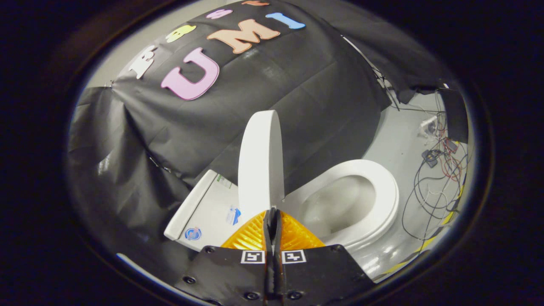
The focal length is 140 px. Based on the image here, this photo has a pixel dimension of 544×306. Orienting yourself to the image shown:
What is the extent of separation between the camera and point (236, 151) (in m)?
0.65

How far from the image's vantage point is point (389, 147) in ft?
2.09

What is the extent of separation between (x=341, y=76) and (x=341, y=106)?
0.21 m

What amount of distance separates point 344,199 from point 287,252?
0.40m

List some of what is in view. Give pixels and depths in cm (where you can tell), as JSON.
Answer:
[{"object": "small dark box", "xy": [431, 156]}, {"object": "toilet lid", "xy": [260, 163]}, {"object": "pale floor", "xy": [395, 140]}, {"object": "open bowl", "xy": [335, 204], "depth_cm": 40.5}, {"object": "black cloth wall", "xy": [276, 93], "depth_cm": 57.9}, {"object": "tank", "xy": [204, 212], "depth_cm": 30.9}]

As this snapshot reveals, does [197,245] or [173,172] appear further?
[173,172]

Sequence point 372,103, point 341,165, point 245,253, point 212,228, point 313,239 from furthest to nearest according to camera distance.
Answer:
point 372,103, point 341,165, point 212,228, point 313,239, point 245,253

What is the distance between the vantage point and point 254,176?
0.15 meters

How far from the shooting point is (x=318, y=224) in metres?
0.41

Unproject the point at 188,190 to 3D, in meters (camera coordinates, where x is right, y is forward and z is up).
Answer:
(-0.405, 0.540, -0.168)

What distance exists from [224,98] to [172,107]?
0.942ft

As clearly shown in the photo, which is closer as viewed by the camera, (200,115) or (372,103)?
(200,115)

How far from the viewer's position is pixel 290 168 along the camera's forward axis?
0.72m

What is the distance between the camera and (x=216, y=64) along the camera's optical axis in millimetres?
470

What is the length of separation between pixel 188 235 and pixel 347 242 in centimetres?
34.2

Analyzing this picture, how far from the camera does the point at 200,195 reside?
344 mm

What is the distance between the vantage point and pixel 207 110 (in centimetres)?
55.7

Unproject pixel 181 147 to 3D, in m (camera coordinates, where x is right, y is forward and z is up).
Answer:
(-0.471, 0.585, 0.065)
